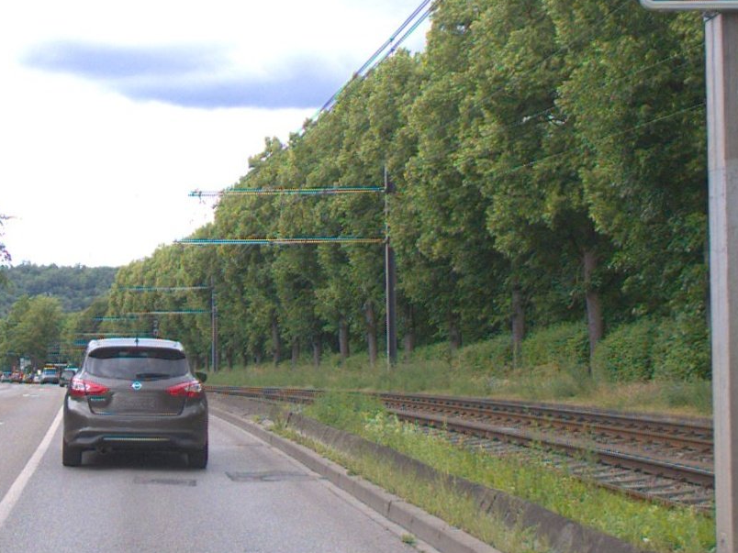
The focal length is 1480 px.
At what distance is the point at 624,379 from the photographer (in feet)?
122

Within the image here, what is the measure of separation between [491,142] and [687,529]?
34.5 m

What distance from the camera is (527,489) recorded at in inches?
449

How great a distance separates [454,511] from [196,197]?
5023 centimetres

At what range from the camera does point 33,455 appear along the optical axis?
1910 cm

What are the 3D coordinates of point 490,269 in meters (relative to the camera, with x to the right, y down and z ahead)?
(4.15, -0.23, 51.98)

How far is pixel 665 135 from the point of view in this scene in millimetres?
34154

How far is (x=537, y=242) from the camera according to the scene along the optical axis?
44.7 meters

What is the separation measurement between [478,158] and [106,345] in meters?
28.3

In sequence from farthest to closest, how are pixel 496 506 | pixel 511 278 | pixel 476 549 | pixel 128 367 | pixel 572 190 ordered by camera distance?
pixel 511 278, pixel 572 190, pixel 128 367, pixel 496 506, pixel 476 549

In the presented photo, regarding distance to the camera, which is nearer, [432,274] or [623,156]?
[623,156]

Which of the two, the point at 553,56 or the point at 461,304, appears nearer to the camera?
the point at 553,56

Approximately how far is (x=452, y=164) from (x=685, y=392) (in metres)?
19.7

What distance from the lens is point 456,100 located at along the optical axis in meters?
49.2

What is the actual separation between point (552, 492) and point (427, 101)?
38678 millimetres

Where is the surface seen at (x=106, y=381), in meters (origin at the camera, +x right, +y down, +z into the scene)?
(-3.02, 1.15, 16.91)

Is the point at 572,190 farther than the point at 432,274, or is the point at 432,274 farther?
the point at 432,274

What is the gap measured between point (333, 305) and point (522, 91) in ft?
122

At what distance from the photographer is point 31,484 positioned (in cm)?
1505

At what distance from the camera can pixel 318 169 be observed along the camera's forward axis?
240ft

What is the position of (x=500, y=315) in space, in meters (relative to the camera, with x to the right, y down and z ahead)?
(4.74, 1.34, 55.04)

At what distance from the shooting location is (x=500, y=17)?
4231 cm

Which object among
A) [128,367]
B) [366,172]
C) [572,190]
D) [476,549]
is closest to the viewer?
[476,549]
